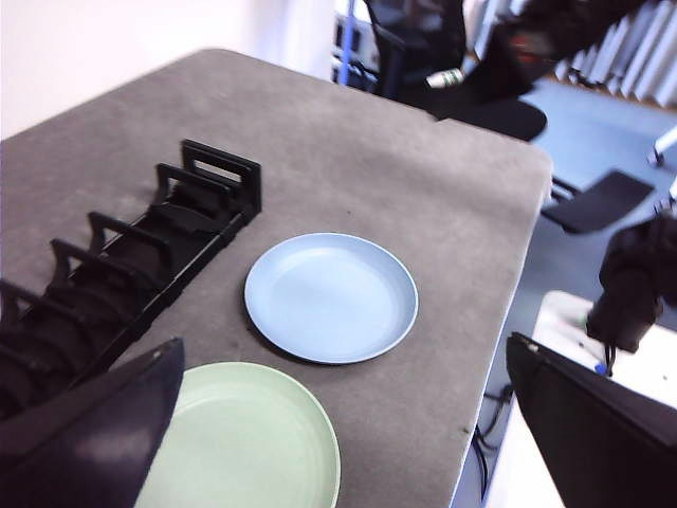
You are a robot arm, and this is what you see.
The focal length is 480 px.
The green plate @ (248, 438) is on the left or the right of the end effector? Left.
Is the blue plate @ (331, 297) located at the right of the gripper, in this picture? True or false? False.
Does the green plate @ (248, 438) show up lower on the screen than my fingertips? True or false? True.
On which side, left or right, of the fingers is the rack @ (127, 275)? Left.
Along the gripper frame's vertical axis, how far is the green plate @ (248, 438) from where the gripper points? 23.8 cm down.
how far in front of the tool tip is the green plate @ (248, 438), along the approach 23.7 cm.
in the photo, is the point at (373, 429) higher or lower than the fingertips Lower.
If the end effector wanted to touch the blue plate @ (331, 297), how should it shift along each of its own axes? 1.8 cm left / 17.8 cm down / 40.5 cm forward.
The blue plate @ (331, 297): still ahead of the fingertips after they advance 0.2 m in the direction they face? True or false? True.
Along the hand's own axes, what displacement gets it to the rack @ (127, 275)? 21.6 cm left / 11.4 cm down / 32.3 cm forward.
